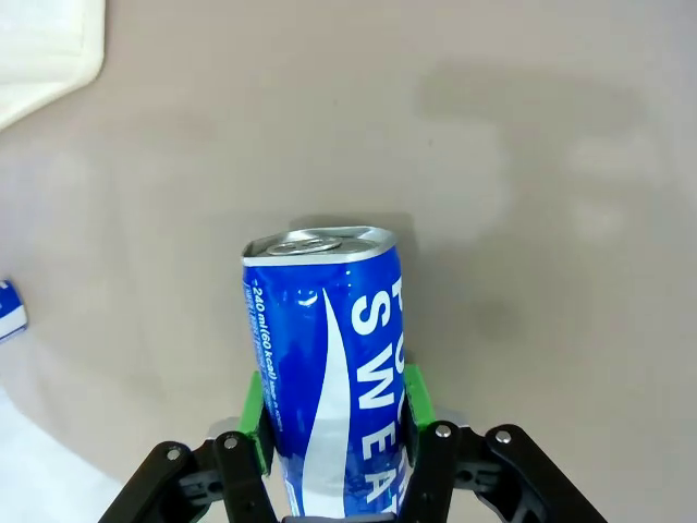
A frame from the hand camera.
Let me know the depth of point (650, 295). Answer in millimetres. 117 millimetres
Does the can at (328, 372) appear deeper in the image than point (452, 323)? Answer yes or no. no
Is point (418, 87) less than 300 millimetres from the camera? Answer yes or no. yes
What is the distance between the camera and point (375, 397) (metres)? 0.117 metres
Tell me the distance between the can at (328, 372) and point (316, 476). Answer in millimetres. 43 millimetres
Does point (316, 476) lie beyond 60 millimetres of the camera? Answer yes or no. yes
